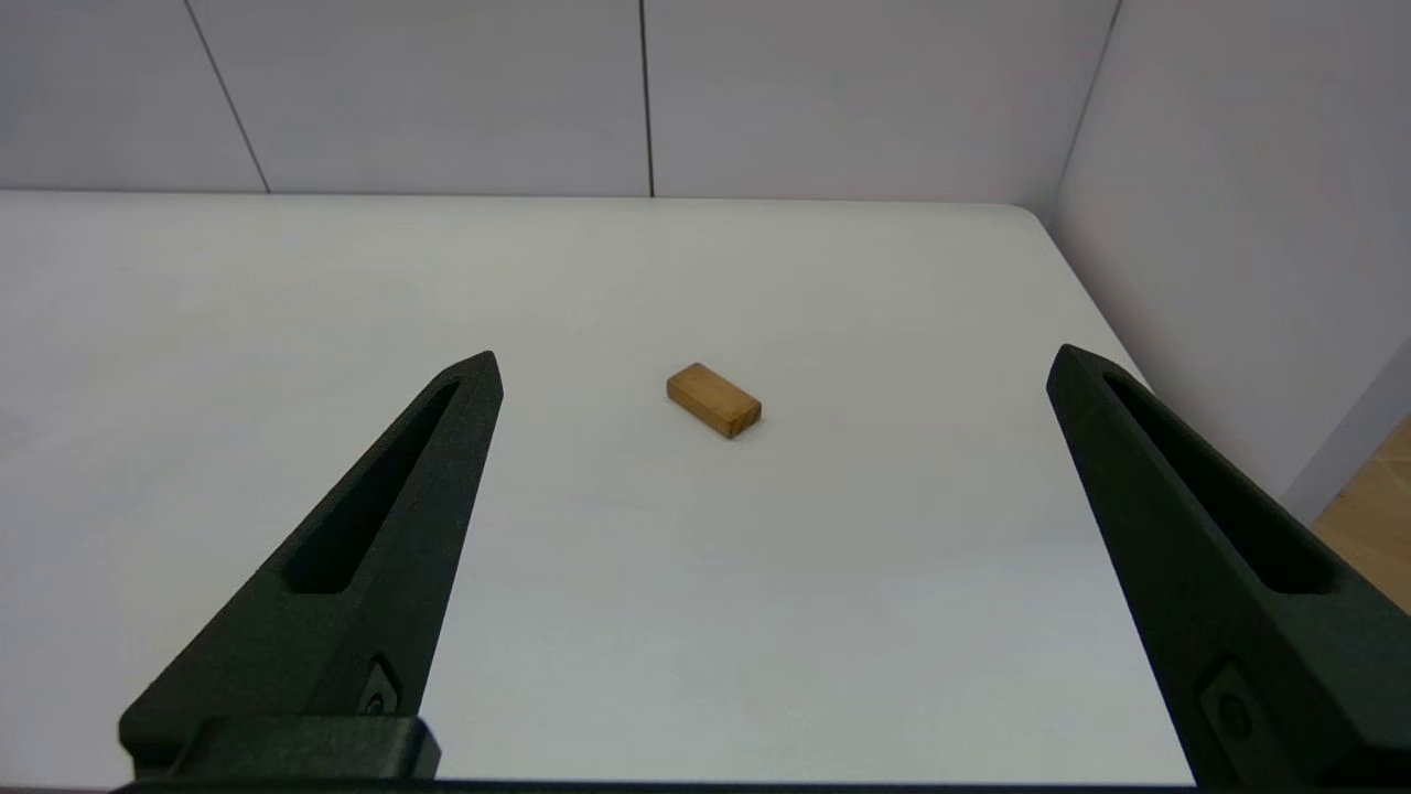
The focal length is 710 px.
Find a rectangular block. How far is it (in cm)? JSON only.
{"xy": [702, 393], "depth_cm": 44.7}
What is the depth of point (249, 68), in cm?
63.3
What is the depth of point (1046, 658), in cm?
32.0
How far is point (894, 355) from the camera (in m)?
0.502
